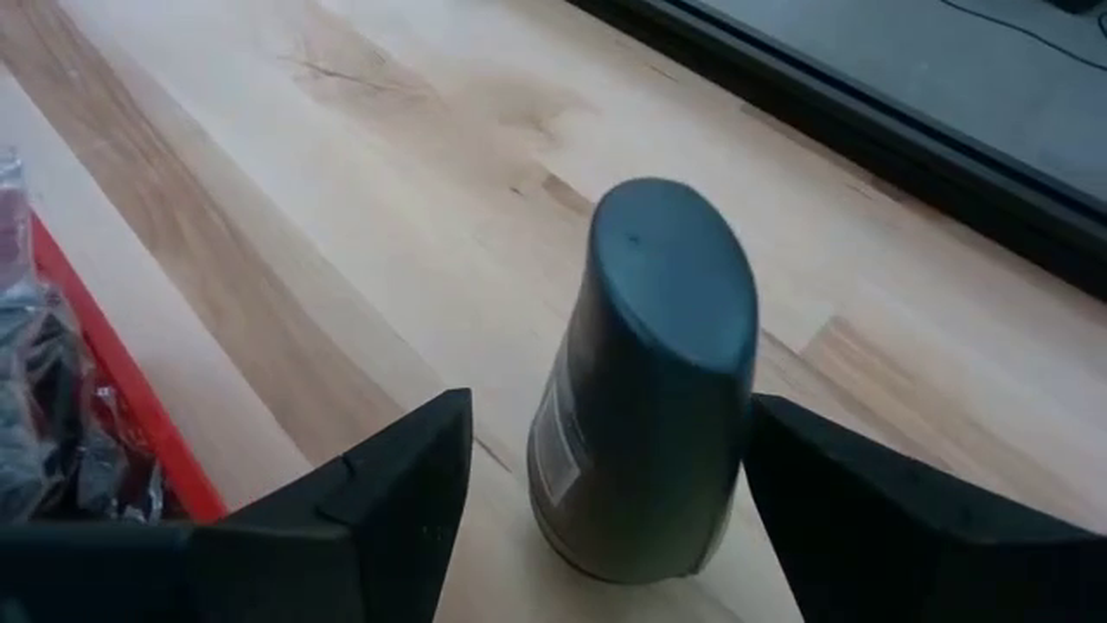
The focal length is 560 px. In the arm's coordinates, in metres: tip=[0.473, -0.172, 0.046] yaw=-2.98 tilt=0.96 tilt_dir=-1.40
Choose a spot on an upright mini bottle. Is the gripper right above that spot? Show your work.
Upright mini bottle: pixel (644, 381)
Spot straight below the gripper: (606, 410)
Offset right in the picture ≈ 0.002 m
Offset up in the picture ≈ -0.012 m (as if seen from straight overhead; perspective puts the point's pixel above the landing spot)
Picture right, in the arm's axes = (cos(yaw), sin(yaw)) = (cos(-2.98), sin(-2.98)) = (-0.987, -0.161)
Picture up, in the arm's axes = (-sin(yaw), cos(yaw)) = (0.161, -0.987)
Move = offset right · picture right + offset up · picture up = 0.002 · (-0.987, -0.161) + (-0.012) · (0.161, -0.987) = (-0.004, 0.012) m
Target = tip + move = (0.473, -0.172) + (-0.004, 0.012) = (0.469, -0.160) m
Distance to move = √((-0.004)² + 0.012²) = 0.013 m
Lined up (within 0.02 m)? 0.013 < 0.02, so yes
